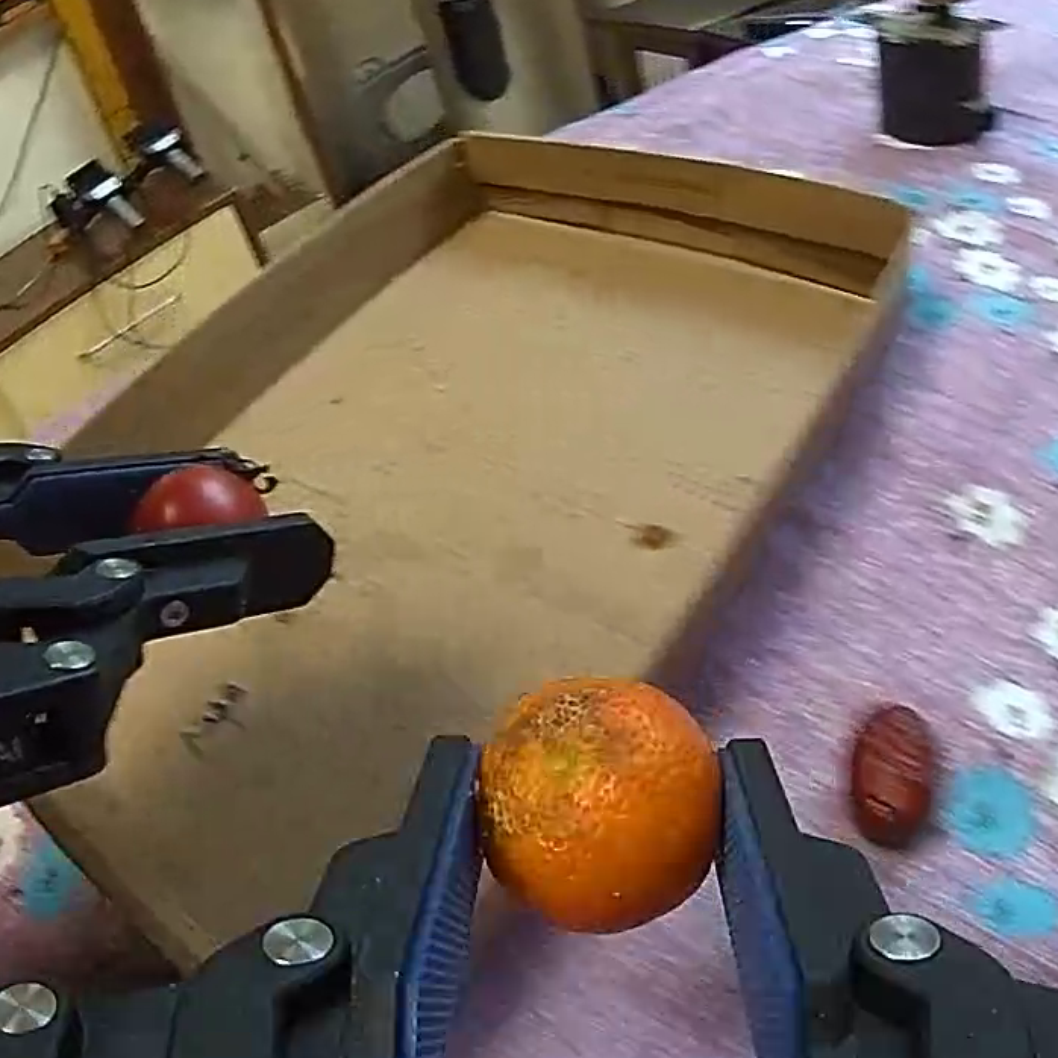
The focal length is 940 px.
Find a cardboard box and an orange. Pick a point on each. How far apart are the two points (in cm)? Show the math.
Cardboard box: at (546, 379), depth ≈ 31.9 cm
Orange: at (596, 790), depth ≈ 10.4 cm
Gap across the image ≈ 8.2 cm
Depth gap = 31.9 - 10.4 = 21.5 cm
Distance = sqrt(gap across the image^2 + depth gap^2) = sqrt(8.2^2 + 21.5^2) = 23.0 cm
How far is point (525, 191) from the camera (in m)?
0.387
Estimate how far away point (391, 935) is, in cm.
8.0
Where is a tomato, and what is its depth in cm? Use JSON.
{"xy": [200, 496], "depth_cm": 17.2}
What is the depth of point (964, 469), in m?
0.258
